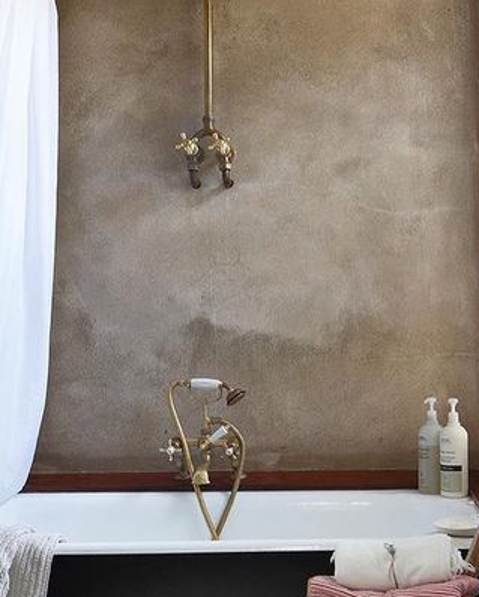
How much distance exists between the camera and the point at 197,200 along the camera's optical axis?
3571 mm

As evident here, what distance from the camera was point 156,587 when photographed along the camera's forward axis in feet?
9.03

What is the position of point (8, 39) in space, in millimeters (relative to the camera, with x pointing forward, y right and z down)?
(2954, -668, -749)

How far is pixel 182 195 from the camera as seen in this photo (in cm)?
358

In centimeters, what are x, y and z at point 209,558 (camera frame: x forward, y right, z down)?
(274, -8, 69)

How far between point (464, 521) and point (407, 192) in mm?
1254

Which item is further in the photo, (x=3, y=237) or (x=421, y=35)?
(x=421, y=35)

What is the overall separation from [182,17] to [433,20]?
2.90 ft

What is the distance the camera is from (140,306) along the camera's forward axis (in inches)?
141

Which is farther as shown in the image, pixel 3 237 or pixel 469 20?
pixel 469 20

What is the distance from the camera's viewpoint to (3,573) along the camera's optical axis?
8.42ft

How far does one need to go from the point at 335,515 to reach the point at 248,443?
45 centimetres

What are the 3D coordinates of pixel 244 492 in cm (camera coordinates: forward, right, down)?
(332, 2, 63)

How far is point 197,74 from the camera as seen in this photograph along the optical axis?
3.58m

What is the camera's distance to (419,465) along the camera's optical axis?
3282 millimetres

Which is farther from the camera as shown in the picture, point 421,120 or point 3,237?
point 421,120

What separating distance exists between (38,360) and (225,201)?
847 mm

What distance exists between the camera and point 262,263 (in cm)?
355

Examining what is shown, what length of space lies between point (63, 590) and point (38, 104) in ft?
4.78

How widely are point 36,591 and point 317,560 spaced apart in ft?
2.33

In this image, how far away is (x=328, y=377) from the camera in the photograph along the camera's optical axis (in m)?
3.52
